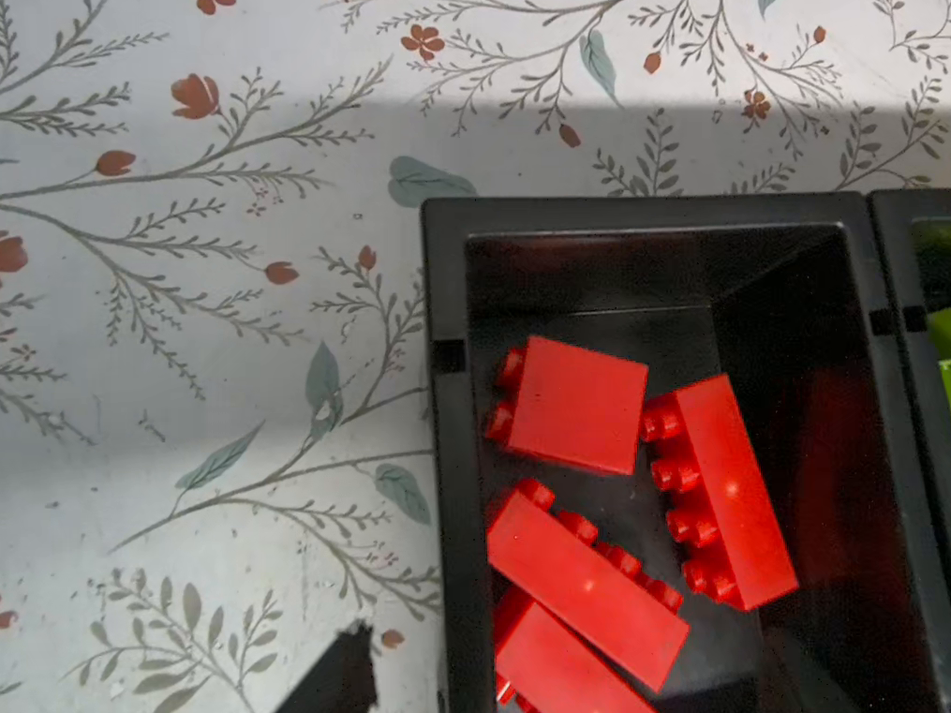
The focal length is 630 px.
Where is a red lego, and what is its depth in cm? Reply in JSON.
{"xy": [720, 518], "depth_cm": 18.9}
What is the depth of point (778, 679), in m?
0.09
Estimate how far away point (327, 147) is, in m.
0.22
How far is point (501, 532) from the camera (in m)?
0.17
